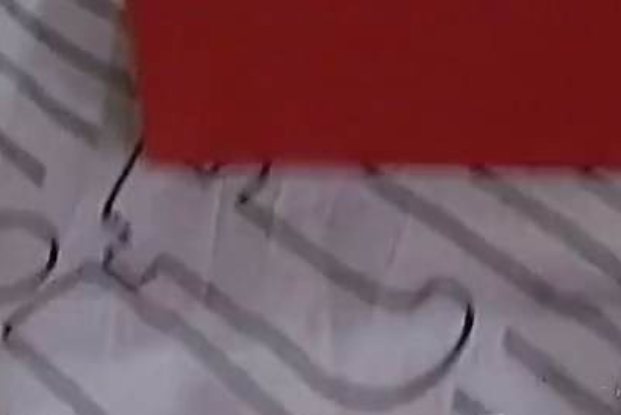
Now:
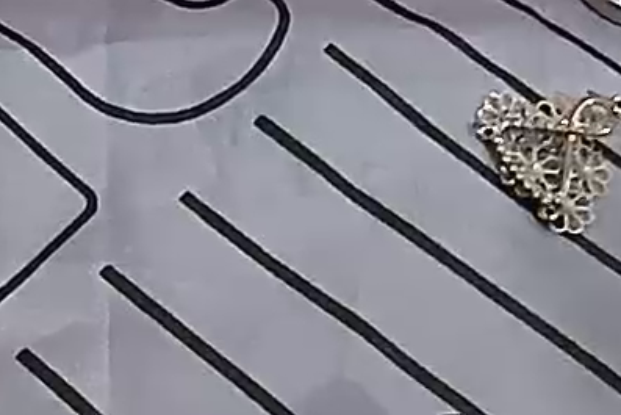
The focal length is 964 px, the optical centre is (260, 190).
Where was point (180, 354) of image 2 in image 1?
out of view
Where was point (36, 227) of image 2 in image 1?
out of view
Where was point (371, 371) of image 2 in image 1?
out of view
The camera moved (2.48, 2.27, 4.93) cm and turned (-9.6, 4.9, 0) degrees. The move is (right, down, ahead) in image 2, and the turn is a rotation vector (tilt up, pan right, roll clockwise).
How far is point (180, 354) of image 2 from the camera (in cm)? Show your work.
In image 1: out of view, so can't triangulate
Depth ≈ 14.2 cm
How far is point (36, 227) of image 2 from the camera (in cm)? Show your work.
In image 1: out of view, so can't triangulate
Depth ≈ 14.9 cm
